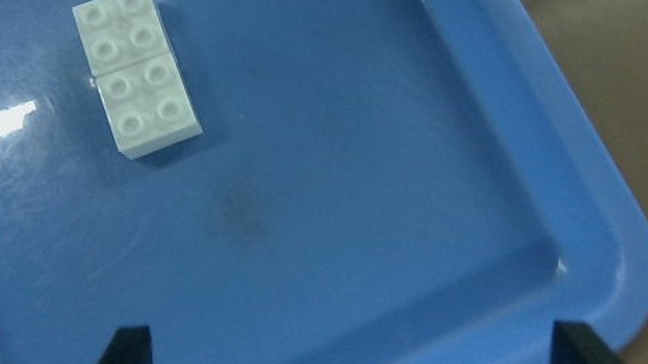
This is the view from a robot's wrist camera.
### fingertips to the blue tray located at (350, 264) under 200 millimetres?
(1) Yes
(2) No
1

